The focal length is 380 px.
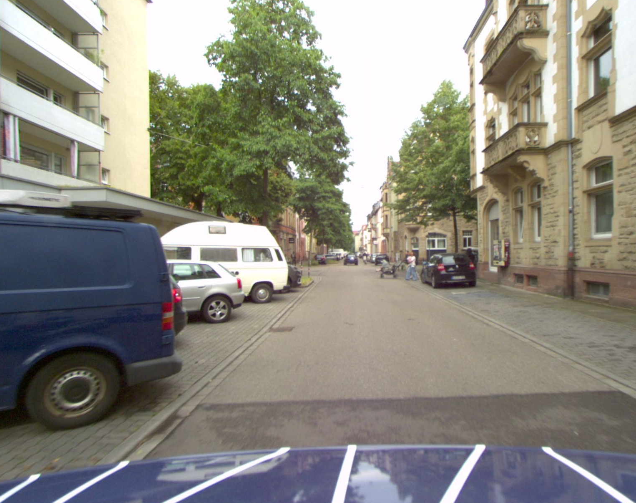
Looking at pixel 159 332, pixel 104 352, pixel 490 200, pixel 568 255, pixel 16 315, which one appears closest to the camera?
pixel 16 315

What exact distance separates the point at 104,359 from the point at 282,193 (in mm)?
30317

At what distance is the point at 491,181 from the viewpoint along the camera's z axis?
46.7ft

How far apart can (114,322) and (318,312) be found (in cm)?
767

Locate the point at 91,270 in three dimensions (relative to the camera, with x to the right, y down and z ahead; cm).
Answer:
(-204, 18, 369)

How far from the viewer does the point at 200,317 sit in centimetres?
877

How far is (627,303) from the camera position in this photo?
8099mm

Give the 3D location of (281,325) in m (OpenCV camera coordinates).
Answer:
(-0.81, 1.79, 9.27)

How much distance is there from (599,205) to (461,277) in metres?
5.56

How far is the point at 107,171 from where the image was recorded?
2133 centimetres

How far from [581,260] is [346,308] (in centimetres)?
676

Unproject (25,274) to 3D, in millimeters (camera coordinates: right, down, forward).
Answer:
(-2418, 197, 3428)

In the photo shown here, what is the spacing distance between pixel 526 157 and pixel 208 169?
13.6 metres

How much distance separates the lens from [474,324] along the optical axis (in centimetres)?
786

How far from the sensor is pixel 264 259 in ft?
40.0

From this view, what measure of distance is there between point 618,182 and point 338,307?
8.01m

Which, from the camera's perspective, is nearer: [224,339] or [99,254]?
[99,254]

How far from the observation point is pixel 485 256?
17.7m

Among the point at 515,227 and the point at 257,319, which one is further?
the point at 515,227

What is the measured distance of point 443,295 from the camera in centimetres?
1318

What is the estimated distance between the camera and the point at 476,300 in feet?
37.1

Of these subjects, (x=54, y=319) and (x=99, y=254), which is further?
(x=99, y=254)

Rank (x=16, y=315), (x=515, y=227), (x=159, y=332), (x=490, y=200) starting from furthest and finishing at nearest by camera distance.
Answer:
(x=490, y=200) → (x=515, y=227) → (x=159, y=332) → (x=16, y=315)
